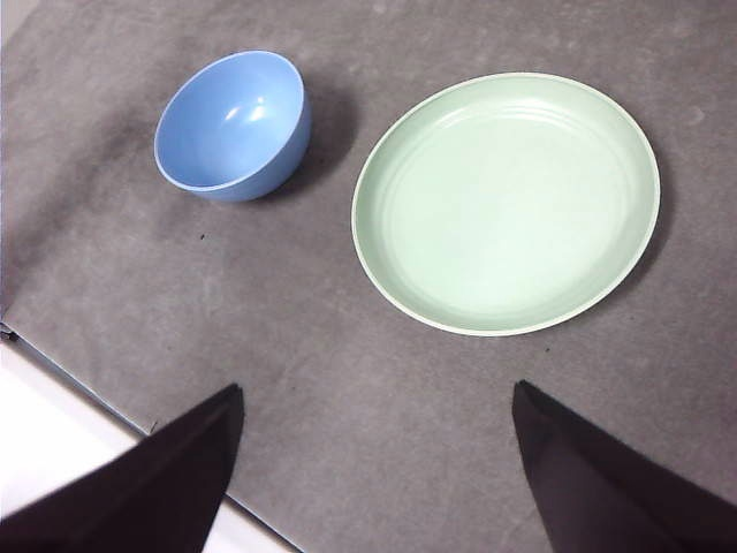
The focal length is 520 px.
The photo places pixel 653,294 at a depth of thirty-two centimetres.
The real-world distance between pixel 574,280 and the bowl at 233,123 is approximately thirty-two centimetres.
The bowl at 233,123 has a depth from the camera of forty-seven centimetres.
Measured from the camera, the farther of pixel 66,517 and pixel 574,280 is pixel 574,280.
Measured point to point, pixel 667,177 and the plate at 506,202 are ten centimetres apart.
